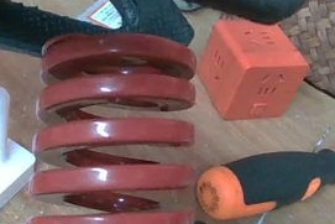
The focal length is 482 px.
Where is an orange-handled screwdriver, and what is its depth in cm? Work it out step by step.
Position in the image: (282, 176)
Edges: (291, 152), (302, 200)
Span in pixels = √((302 − 291)² + (200 − 152)²) = 49 px
Physical span ≈ 3.3 cm
Depth = focal length × physical span ÷ span in pixels = 482 × 3.3 ÷ 49 = 32.5 cm
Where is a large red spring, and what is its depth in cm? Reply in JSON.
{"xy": [111, 194], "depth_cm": 7.8}
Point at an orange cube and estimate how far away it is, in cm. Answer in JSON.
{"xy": [257, 68], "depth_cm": 35.8}
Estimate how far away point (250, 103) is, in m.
0.384
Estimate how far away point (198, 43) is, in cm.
46.8
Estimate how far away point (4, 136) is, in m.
0.287
